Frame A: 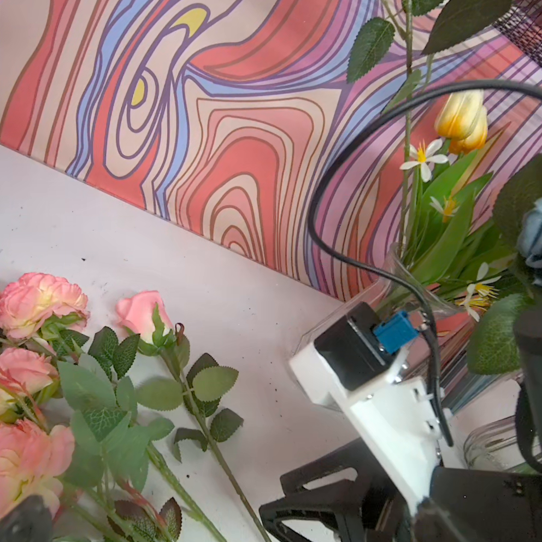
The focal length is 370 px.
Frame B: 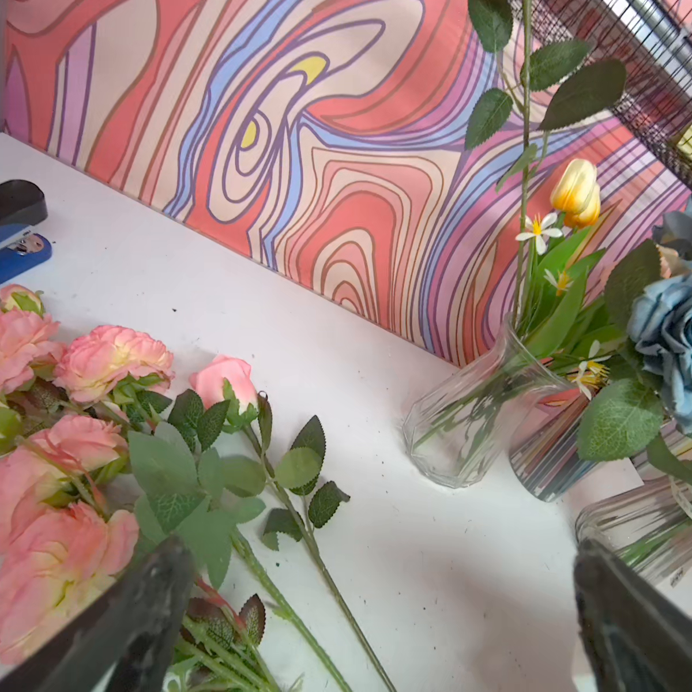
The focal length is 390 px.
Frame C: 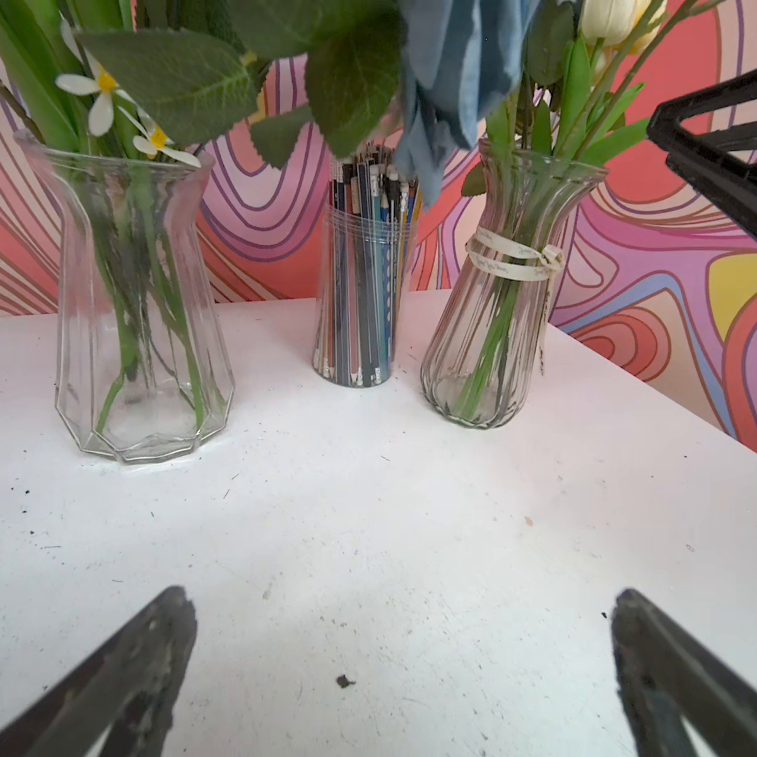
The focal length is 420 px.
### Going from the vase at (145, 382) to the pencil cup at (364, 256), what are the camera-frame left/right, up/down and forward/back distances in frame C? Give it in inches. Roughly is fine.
5 in to the right, 4 in up and 3 in forward

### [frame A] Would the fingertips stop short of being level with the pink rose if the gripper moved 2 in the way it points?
yes

